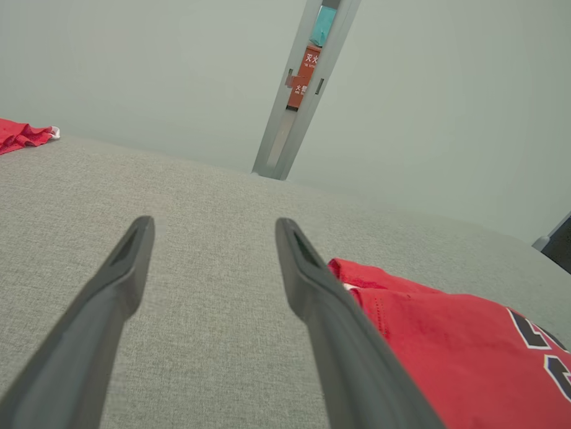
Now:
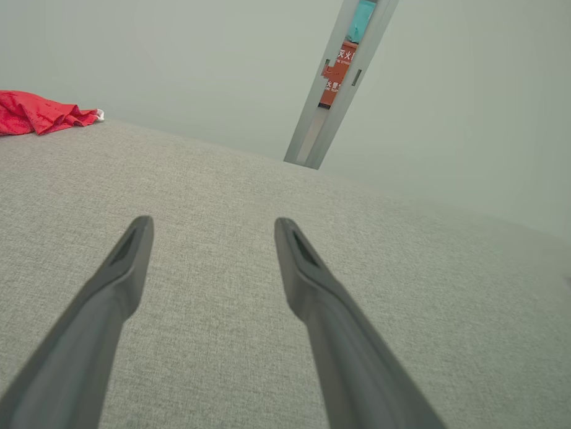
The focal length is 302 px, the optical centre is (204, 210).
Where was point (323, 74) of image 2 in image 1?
[287, 83]
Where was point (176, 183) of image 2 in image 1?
[134, 206]
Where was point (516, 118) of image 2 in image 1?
[471, 122]
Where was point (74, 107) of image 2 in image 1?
[25, 126]
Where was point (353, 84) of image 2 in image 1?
[316, 92]
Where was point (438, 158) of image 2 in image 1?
[400, 162]
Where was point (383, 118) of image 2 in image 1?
[346, 125]
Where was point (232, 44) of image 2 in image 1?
[195, 55]
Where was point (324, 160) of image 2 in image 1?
[291, 172]
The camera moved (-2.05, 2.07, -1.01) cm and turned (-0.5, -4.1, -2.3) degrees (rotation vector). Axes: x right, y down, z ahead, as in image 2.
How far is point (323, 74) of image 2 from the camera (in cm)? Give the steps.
In image 1: (287, 83)
Lens distortion: small
Corrected for the turn = (287, 83) rotated by (0.5, 4.1, 2.3) degrees = (316, 81)
Disparity in x = 316 - 323 = -7 px, too small to triangulate
Depth by eye ≈ 66.9 cm
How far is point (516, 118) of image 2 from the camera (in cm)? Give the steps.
In image 1: (471, 122)
Lens distortion: too large to triangulate
Depth by eye ≈ 67.4 cm
